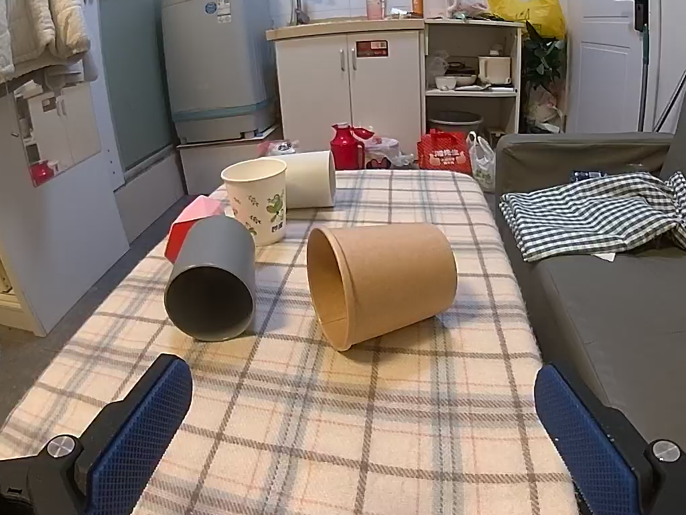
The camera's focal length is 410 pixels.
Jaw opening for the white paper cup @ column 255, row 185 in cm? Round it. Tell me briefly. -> roughly 6 cm
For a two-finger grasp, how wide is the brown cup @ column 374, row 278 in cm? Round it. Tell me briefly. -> Probably around 7 cm.
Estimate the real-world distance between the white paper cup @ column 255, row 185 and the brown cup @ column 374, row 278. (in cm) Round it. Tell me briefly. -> Approximately 20 cm.
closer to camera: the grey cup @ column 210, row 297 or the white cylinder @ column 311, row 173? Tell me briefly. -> Should be the grey cup.
